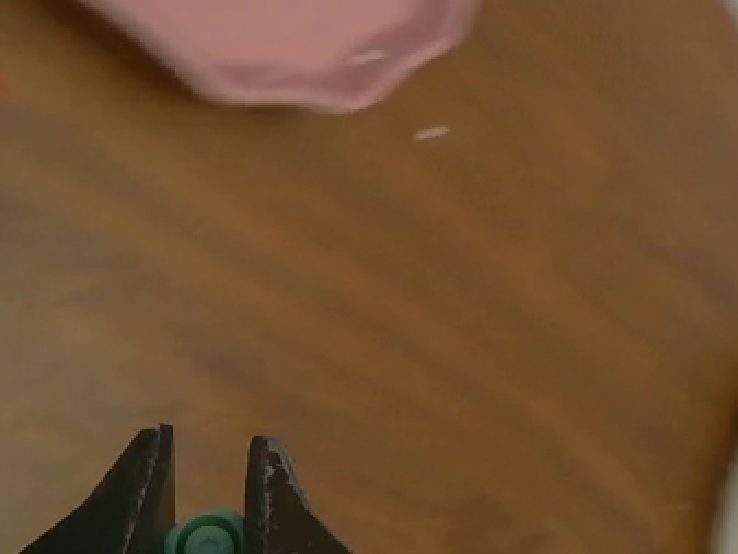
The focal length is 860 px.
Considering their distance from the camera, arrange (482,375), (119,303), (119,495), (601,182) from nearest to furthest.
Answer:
(119,495) → (119,303) → (482,375) → (601,182)

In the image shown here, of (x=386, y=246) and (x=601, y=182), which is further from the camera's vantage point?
(x=601, y=182)

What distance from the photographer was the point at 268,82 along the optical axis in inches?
9.83

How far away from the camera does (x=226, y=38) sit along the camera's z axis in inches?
9.84

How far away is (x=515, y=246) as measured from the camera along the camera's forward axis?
1.203ft

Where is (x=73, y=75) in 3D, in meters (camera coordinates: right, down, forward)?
(-0.080, -0.055, 0.225)

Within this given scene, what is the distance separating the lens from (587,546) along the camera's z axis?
0.41 metres

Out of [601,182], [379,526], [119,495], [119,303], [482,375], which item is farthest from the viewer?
[601,182]

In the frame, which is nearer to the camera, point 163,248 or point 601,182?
point 163,248

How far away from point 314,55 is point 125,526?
0.20m

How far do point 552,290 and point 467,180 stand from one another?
0.241 ft

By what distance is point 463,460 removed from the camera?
34.4cm

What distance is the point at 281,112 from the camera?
27.7 centimetres

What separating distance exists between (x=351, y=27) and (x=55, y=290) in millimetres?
132

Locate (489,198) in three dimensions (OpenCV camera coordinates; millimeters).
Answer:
(47, -31, 354)

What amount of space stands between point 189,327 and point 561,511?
8.63 inches

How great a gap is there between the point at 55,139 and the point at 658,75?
1.069 feet

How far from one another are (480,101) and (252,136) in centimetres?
11.6

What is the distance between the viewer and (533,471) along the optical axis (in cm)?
37.8

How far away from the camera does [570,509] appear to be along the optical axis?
398mm

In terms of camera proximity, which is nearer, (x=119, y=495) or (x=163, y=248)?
(x=119, y=495)

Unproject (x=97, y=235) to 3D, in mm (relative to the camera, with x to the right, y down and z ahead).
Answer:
(-75, -12, 230)

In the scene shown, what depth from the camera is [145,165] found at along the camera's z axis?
9.47 inches
